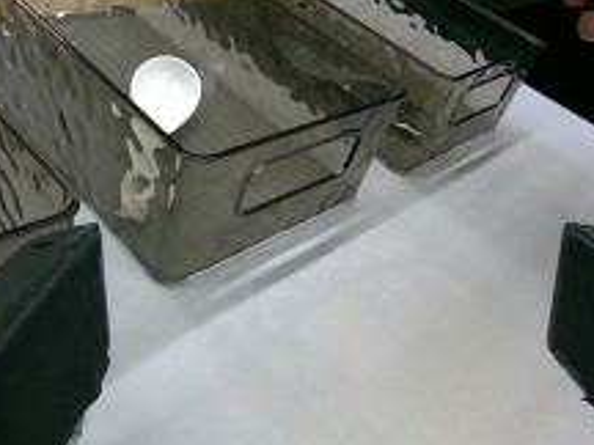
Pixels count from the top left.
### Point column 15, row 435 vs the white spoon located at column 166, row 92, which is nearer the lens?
point column 15, row 435

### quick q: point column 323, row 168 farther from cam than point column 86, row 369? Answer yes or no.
yes

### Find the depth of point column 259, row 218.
0.294 meters

